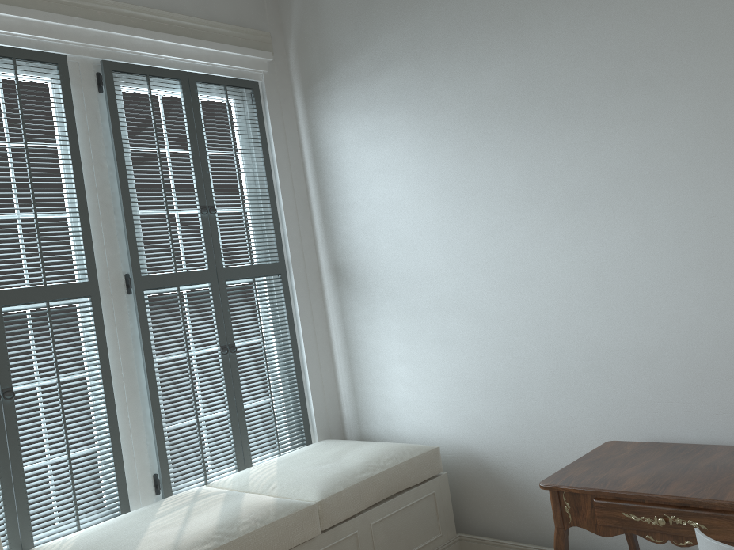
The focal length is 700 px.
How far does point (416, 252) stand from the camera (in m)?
3.37

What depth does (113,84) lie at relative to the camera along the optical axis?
10.1 feet

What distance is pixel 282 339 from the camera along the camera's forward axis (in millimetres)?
3661

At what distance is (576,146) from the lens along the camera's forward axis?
2765 millimetres

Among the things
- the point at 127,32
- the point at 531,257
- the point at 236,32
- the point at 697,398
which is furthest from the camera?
the point at 236,32

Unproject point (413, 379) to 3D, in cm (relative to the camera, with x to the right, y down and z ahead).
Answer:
(23, 51, 345)

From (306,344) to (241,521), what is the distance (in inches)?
53.8

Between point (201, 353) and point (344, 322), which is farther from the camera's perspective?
point (344, 322)

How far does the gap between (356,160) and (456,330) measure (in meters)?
1.02

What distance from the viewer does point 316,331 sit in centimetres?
378

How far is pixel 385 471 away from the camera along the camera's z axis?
9.66ft

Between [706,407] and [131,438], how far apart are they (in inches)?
89.9

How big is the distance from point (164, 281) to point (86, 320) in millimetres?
388

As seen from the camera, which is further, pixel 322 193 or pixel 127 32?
pixel 322 193

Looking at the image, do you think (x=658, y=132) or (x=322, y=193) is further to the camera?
(x=322, y=193)

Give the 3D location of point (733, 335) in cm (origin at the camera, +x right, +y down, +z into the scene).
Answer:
(127, 21, 244)

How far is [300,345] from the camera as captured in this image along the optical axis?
12.3ft

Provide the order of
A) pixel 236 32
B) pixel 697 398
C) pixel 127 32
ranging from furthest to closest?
pixel 236 32
pixel 127 32
pixel 697 398

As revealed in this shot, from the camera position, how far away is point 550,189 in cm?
286

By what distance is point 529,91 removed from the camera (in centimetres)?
288

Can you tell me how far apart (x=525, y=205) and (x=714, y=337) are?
2.91ft

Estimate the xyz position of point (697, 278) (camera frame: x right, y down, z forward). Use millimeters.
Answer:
(1174, 14, 2504)

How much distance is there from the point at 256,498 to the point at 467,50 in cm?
206
